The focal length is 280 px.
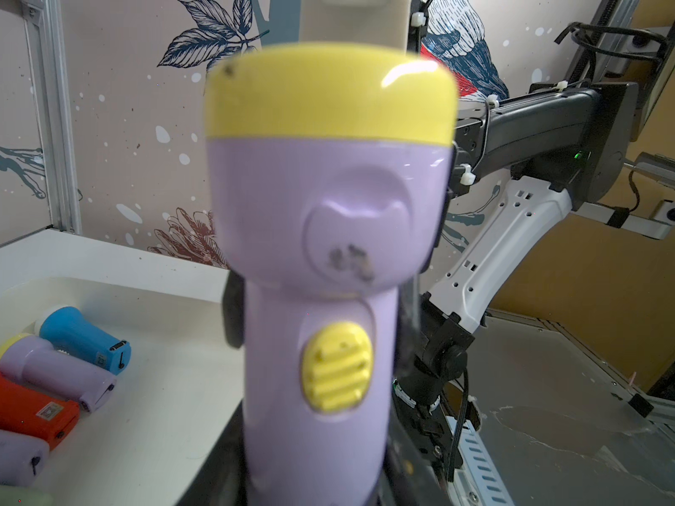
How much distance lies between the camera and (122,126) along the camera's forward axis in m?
0.561

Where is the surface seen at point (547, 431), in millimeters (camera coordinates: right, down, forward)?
(320, 257, 476)

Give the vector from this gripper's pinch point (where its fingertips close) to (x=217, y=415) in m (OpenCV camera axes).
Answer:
(-0.137, 0.134, 0.238)

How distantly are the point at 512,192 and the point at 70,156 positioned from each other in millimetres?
850

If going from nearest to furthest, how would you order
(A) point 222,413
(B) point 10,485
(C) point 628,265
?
(B) point 10,485 < (A) point 222,413 < (C) point 628,265

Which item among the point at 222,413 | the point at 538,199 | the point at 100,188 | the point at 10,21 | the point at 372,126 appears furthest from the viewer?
the point at 100,188

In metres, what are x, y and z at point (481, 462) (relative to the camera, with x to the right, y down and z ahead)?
(0.181, 0.251, 0.388)

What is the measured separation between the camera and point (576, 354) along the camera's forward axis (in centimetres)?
71.5

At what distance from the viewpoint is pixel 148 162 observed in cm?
59.2

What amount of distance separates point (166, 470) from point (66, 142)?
26.21 inches

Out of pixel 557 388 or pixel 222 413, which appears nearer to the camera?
pixel 222 413

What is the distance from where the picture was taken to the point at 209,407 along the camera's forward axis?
13.30 inches

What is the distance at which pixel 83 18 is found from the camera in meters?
0.487

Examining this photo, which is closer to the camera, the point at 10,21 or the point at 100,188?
the point at 10,21

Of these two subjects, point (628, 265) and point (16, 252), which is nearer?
point (16, 252)

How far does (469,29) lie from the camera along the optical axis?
54.2 cm

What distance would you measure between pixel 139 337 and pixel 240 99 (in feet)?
1.509

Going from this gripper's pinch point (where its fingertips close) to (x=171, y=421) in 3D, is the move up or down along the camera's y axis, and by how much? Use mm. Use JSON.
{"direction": "down", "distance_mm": 131}

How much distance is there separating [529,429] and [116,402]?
575 mm

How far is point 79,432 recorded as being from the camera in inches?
10.72

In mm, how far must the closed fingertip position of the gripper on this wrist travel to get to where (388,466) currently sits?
32

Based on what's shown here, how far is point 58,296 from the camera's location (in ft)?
1.128

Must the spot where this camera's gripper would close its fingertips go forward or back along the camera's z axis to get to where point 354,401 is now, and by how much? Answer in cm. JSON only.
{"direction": "back", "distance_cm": 3.8}

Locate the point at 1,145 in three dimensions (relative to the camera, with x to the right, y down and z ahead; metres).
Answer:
(-0.628, -0.188, 0.466)

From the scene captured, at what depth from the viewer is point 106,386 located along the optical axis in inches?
11.58

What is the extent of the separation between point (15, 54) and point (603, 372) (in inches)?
51.82

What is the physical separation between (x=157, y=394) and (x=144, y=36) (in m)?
0.598
